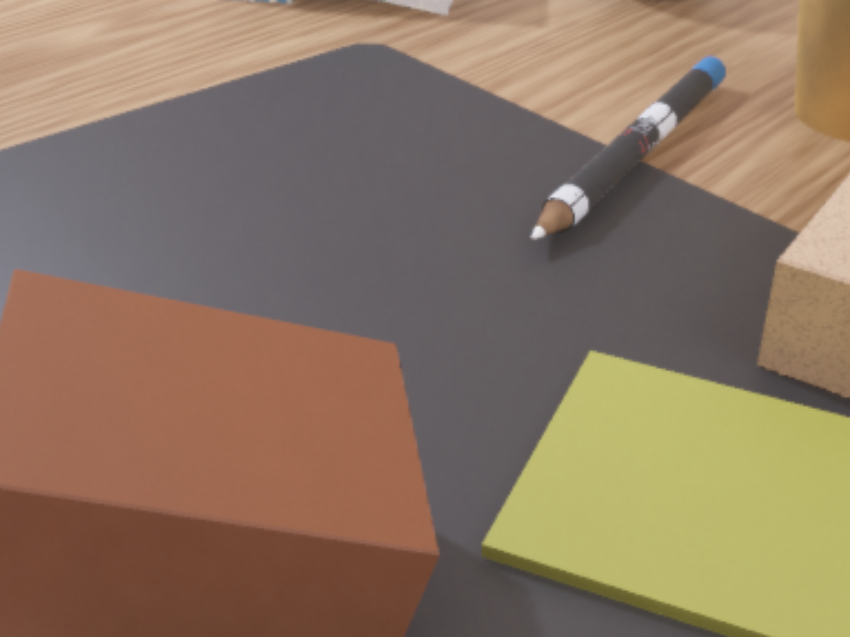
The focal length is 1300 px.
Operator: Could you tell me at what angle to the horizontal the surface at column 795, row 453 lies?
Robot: Approximately 0°.
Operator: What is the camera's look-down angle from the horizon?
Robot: Approximately 34°.
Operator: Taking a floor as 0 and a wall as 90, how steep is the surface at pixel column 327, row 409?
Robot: Approximately 17°.
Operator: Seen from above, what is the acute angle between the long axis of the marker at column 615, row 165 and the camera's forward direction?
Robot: Approximately 30°.
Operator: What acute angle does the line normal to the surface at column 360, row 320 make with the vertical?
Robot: Approximately 0°.
